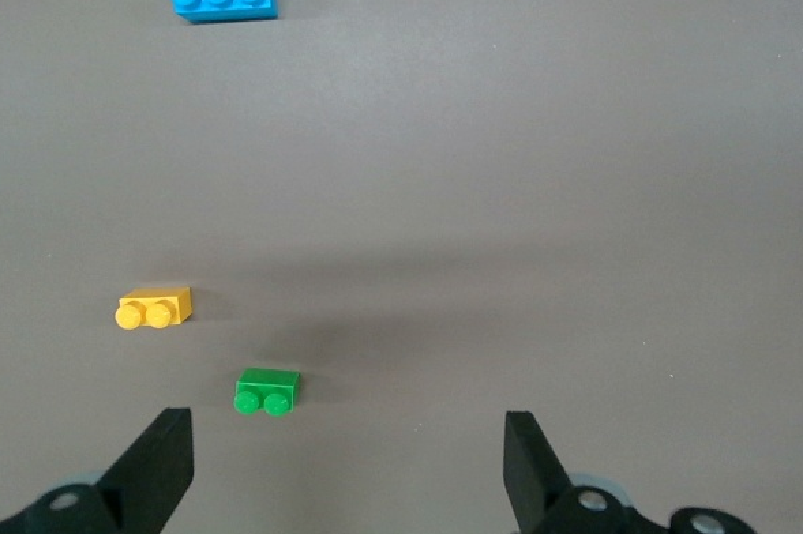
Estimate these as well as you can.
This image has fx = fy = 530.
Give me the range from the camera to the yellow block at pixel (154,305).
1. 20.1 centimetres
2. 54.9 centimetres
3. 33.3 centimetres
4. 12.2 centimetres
2
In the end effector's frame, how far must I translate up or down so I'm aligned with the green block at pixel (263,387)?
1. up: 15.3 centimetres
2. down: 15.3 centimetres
2
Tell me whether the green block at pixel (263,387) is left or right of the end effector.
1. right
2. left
2
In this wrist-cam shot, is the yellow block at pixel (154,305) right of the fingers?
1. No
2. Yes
1
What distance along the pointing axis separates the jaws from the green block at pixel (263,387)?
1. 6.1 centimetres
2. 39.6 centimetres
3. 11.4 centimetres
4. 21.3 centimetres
2
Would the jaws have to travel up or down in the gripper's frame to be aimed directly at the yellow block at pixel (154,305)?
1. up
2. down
2
